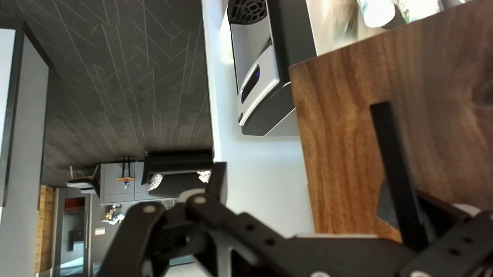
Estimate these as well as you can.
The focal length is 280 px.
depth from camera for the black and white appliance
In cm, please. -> 61.1
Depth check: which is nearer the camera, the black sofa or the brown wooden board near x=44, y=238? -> black sofa
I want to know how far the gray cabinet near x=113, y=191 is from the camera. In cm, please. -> 560.5
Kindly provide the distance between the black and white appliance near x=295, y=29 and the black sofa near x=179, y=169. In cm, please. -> 494.8
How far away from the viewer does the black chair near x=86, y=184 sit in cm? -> 568.4
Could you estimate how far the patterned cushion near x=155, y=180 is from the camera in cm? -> 538.1
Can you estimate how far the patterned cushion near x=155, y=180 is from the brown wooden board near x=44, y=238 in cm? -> 364.5
